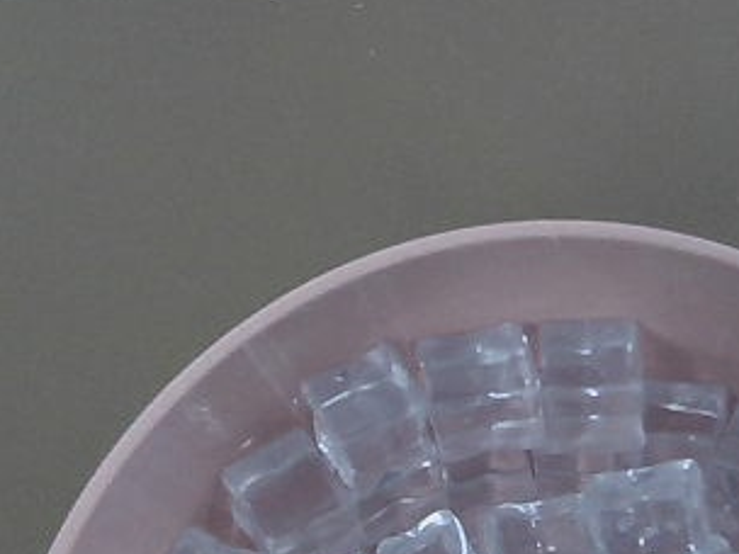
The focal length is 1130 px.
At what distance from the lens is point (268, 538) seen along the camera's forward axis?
240 millimetres

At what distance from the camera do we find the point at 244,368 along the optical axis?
215mm

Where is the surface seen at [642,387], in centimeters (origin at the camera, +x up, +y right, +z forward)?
(-2.4, 6.0, 24.5)

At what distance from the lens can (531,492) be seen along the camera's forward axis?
0.24 m

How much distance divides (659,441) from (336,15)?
0.15 metres

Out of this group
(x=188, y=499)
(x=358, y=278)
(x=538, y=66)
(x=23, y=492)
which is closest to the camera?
(x=358, y=278)

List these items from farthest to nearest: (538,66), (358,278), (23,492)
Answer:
1. (538,66)
2. (23,492)
3. (358,278)

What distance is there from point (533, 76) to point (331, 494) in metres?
0.14

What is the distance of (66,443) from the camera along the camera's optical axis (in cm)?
30.0

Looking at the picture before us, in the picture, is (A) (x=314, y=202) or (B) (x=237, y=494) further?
(A) (x=314, y=202)

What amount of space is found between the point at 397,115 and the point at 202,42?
59mm

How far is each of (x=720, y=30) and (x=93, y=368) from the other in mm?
198

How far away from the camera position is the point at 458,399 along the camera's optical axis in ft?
0.80

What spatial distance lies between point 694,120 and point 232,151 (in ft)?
0.42

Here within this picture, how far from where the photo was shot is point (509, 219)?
31.0 centimetres

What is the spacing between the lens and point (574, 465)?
0.24 meters

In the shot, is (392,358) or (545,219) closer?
(392,358)

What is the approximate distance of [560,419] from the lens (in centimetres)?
24.3

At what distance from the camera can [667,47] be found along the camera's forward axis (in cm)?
31.8

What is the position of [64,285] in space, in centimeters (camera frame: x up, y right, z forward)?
(-0.2, -8.2, 31.0)

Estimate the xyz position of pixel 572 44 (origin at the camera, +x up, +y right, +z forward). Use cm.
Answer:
(6.6, 5.8, 32.0)

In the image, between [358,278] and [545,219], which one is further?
[545,219]

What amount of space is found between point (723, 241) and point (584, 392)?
0.292 ft
